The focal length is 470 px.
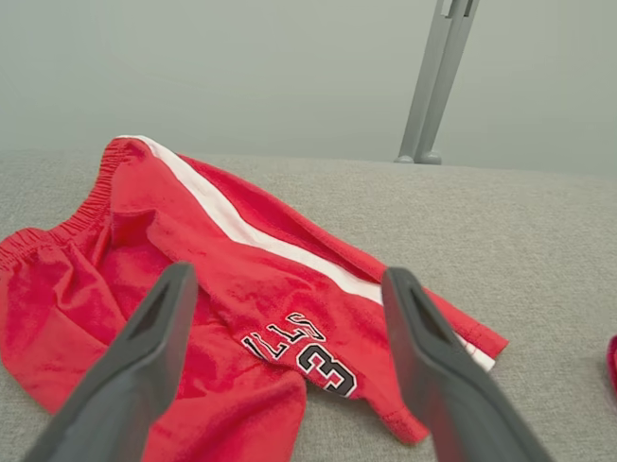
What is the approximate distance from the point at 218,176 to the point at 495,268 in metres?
0.213

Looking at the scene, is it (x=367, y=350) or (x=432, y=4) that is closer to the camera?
(x=367, y=350)

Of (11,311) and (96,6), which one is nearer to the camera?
(11,311)

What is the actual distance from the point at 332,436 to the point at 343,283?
9.5cm

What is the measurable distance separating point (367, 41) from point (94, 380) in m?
0.704

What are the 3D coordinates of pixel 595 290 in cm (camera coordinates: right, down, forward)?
(19.6, 4.1, 32.6)

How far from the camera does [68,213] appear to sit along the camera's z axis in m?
0.329

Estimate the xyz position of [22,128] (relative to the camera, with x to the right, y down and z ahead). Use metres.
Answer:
(-0.444, -0.162, 0.683)

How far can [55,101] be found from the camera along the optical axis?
67.1 cm

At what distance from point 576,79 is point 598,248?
515mm

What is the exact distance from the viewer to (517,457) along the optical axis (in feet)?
0.201

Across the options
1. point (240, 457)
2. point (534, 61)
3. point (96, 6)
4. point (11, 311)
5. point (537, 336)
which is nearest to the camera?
point (240, 457)

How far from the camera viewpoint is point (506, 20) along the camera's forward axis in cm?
71.2

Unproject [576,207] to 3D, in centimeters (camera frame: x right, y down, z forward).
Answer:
(24.5, -2.1, 44.0)

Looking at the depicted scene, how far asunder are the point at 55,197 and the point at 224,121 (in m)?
0.412

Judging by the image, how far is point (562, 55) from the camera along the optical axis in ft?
2.461

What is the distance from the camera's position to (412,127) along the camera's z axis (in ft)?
2.543

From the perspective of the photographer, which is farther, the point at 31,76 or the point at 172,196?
the point at 31,76

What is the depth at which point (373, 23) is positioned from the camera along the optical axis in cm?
68.1

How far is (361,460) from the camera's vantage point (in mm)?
207

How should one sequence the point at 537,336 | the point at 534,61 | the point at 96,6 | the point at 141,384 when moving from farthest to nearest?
the point at 534,61 > the point at 96,6 > the point at 537,336 > the point at 141,384

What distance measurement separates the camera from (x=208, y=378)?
205 mm

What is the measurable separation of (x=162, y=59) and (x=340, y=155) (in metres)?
0.315
